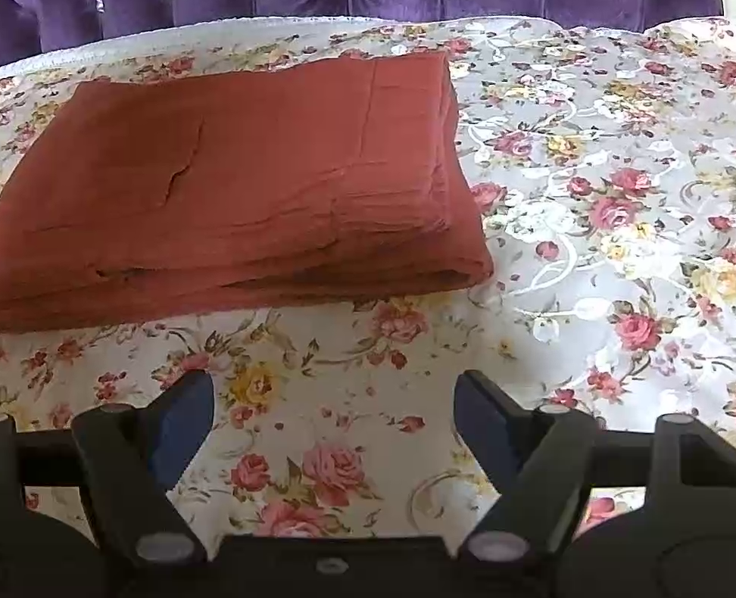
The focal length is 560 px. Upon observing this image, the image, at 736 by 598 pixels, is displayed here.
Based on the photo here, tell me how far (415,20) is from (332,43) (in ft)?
0.298

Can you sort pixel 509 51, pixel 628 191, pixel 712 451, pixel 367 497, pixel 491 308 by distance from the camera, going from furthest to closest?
1. pixel 509 51
2. pixel 628 191
3. pixel 491 308
4. pixel 367 497
5. pixel 712 451

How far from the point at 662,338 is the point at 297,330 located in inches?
6.24

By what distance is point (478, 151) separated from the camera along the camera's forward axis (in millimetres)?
324

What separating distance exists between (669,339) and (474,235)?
3.96 inches

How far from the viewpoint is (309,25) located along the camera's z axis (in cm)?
47.6

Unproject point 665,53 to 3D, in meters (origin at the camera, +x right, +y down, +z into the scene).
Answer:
(0.258, -0.204, 0.402)

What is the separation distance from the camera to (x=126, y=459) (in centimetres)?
7.6

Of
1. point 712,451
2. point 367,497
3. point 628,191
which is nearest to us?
point 712,451

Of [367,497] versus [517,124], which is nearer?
[367,497]

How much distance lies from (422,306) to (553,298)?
0.193ft

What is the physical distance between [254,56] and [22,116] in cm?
23.4

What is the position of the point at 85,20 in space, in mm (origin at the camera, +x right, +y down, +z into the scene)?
(-310, -306, 513)

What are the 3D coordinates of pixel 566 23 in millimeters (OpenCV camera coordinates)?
(188, -253, 459)

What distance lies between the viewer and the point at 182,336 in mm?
237

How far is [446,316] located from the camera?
237 millimetres

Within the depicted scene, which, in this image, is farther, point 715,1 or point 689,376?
point 715,1

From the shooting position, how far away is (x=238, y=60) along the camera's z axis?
0.442 metres

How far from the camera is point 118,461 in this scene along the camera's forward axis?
0.075m

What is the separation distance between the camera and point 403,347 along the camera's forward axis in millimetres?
227

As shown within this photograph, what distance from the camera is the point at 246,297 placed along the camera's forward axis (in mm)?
242

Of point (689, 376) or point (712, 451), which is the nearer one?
point (712, 451)

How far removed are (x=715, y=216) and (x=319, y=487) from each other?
24.8 centimetres
